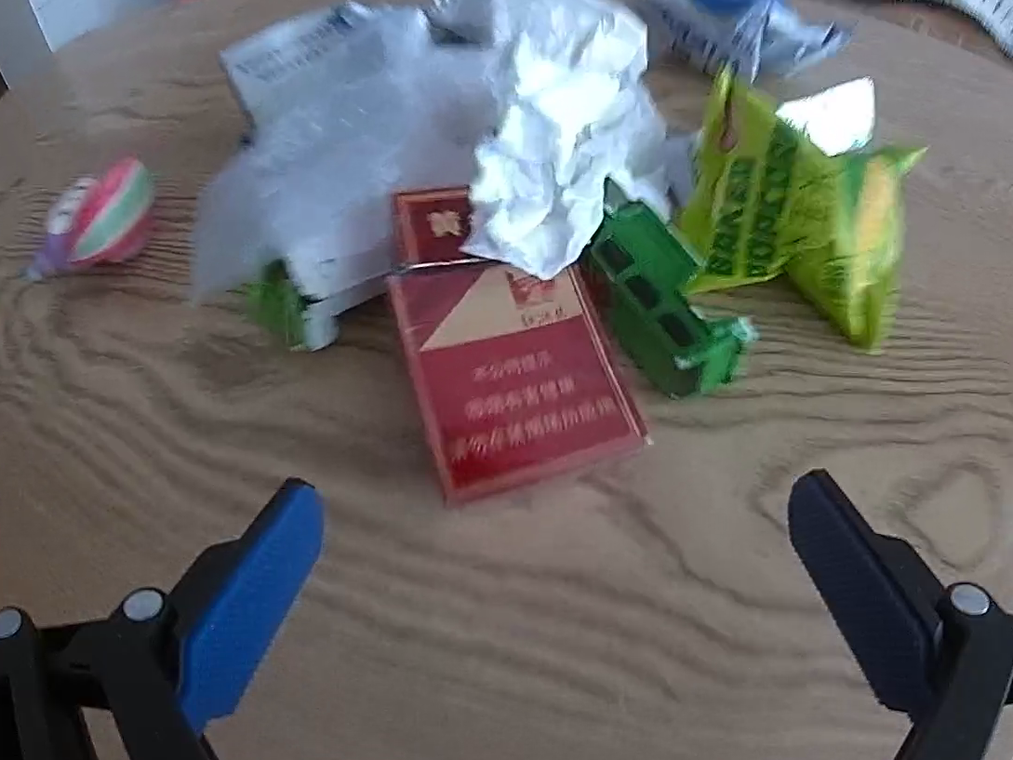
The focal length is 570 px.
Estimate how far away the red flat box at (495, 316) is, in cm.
16.2
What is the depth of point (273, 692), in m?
0.124
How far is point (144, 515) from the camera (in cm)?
15.1
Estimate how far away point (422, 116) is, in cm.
16.7
